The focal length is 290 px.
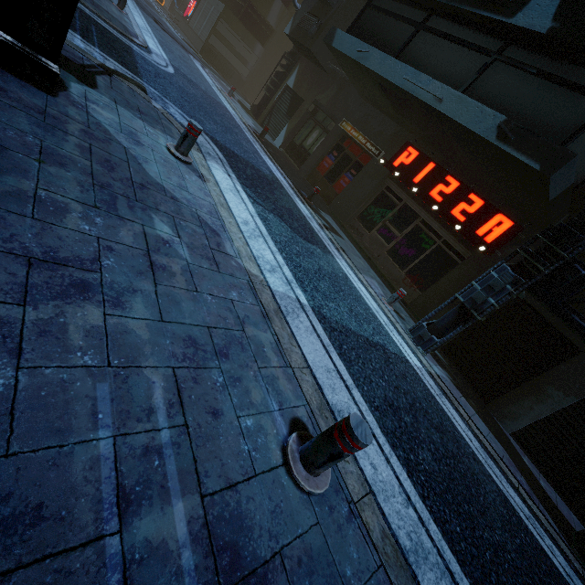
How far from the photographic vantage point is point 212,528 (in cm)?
158

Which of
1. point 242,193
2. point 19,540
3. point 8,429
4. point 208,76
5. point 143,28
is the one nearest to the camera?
point 19,540

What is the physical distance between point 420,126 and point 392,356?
791cm

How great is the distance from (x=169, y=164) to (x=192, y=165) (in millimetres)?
709

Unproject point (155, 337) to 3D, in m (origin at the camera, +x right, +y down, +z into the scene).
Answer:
(-1.01, 0.34, 2.17)

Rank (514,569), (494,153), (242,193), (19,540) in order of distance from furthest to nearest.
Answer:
(494,153) → (242,193) → (514,569) → (19,540)

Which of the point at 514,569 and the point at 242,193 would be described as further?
the point at 242,193

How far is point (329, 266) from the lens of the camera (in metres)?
6.77

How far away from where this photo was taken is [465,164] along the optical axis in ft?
27.8

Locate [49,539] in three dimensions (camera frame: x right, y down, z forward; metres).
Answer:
(-0.97, 0.99, 1.17)

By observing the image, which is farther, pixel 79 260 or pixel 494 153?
pixel 494 153

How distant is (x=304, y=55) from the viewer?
49.2ft

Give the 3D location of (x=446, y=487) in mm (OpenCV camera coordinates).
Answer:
(1888, 2392, 3586)

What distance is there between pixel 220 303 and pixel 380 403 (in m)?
2.52

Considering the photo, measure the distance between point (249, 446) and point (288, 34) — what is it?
717 inches

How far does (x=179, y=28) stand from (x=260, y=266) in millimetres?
32531

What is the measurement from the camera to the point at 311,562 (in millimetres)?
1827

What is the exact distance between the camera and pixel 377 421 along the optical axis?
3518 millimetres

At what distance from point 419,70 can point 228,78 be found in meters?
21.6

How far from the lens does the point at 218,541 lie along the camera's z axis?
5.12 ft

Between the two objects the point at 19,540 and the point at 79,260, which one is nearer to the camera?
the point at 19,540

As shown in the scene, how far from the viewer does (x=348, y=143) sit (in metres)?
12.7

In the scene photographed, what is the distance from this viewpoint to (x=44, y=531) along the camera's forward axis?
118 centimetres
